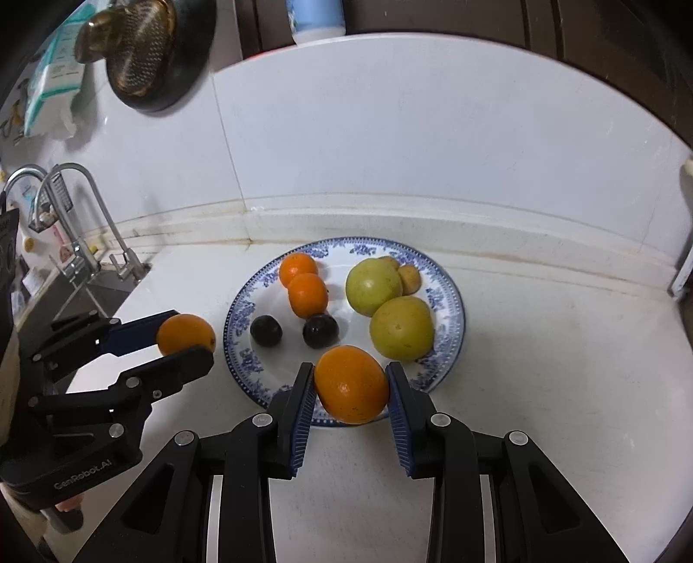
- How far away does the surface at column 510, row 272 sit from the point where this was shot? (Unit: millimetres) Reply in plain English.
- 267 mm, roughly.
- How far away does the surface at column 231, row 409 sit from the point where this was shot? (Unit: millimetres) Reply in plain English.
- 186 mm, roughly.
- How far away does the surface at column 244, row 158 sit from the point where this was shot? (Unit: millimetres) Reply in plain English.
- 282 mm, roughly.
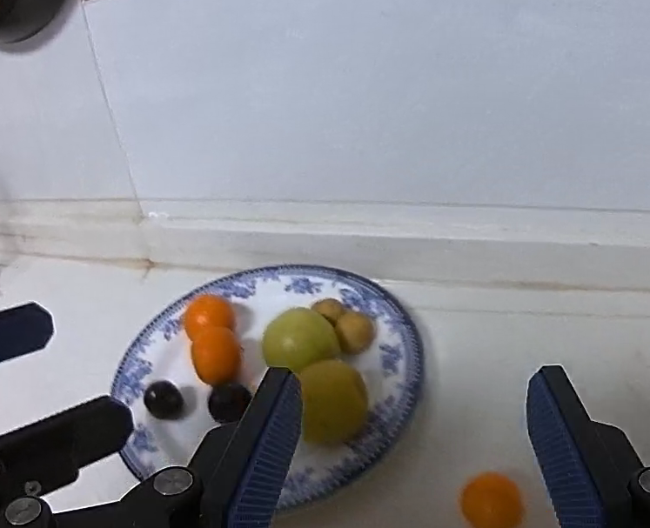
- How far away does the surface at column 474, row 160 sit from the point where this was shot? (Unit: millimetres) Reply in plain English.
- 356 mm, roughly.
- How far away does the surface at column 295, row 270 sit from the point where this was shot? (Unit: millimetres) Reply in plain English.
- 431 mm, roughly.
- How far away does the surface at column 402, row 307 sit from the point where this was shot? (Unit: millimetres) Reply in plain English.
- 375 mm, roughly.
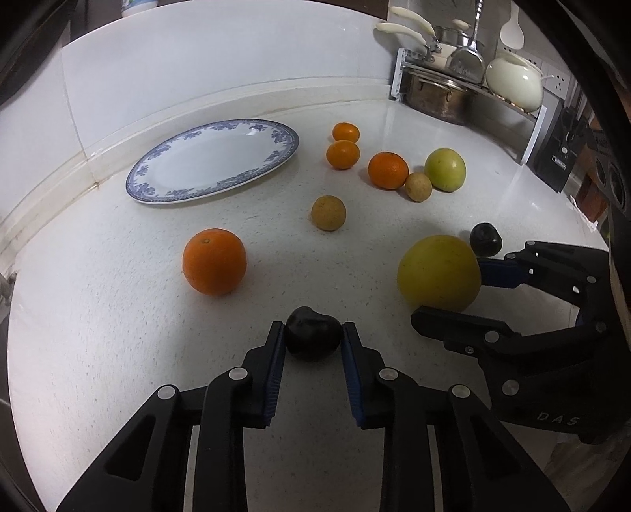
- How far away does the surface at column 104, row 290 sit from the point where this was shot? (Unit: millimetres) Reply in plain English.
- 138 mm, roughly.
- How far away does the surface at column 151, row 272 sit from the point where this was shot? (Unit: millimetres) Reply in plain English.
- 151 mm, roughly.
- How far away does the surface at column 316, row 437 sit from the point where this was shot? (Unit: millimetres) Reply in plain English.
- 96 mm, roughly.
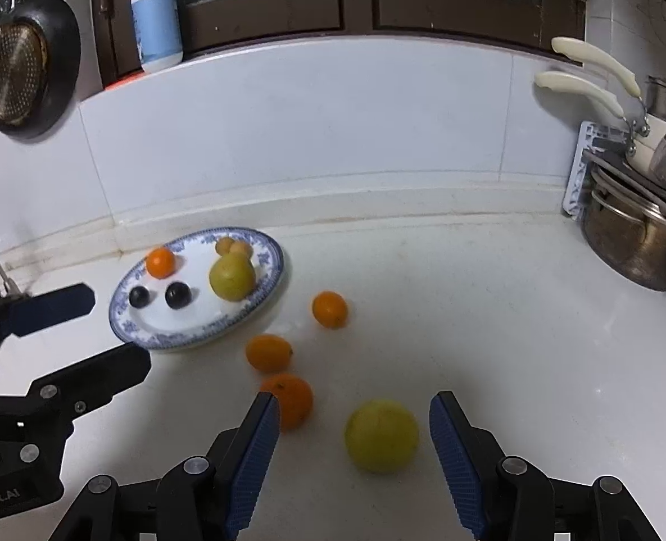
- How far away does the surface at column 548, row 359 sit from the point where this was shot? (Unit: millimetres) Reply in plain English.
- 260 mm, roughly.
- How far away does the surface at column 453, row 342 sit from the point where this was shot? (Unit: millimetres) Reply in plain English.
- 288 mm, roughly.
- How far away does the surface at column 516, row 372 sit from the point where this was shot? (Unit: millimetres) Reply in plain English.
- 254 mm, roughly.
